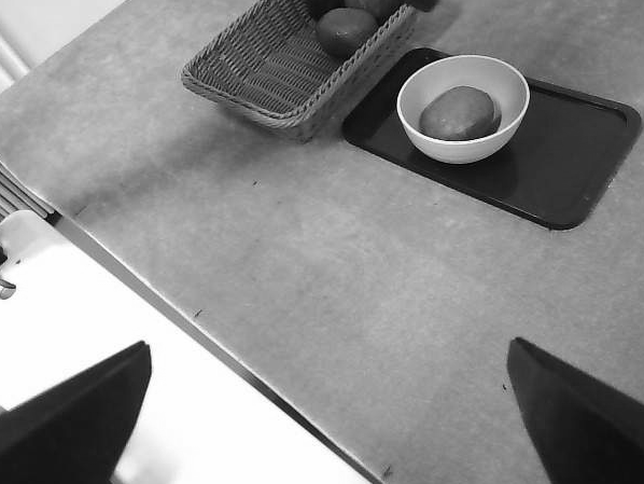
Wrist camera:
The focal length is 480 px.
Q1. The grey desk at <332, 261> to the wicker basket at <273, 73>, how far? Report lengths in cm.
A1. Roughly 28.6 centimetres

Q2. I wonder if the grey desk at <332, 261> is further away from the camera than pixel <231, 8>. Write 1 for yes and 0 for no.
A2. 0

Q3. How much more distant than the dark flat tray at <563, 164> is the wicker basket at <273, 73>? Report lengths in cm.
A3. Roughly 15.7 centimetres

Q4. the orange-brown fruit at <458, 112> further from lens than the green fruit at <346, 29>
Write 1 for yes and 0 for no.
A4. 0

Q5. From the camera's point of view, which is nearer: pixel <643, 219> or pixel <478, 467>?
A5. Pixel <478, 467>

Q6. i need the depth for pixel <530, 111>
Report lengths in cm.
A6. Roughly 49.8 centimetres

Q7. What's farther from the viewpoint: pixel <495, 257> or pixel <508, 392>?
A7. Pixel <495, 257>

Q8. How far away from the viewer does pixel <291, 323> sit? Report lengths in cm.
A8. Roughly 43.1 centimetres

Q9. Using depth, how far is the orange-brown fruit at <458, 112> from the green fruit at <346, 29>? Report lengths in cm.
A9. Roughly 18.2 centimetres

